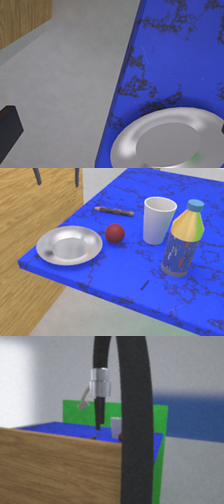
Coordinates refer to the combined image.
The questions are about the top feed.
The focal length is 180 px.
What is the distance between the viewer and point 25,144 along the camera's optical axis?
1.520 m

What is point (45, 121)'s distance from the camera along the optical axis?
4.583 ft

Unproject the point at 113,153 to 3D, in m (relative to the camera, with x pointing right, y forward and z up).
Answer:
(0.003, 0.245, -0.096)

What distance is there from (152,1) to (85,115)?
1262 millimetres

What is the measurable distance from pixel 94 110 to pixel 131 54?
118.3 centimetres

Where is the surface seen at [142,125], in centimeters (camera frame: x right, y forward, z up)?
(3.8, 22.5, -5.2)

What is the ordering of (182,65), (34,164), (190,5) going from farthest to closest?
(34,164), (182,65), (190,5)

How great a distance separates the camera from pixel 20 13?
2.085 ft

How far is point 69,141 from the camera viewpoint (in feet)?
4.927

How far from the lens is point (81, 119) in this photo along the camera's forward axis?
1382 millimetres

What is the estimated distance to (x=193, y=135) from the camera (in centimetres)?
24.8

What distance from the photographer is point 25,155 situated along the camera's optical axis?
1591 millimetres

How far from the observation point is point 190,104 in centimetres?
22.6

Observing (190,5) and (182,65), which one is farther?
(182,65)

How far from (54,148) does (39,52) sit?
85.7cm
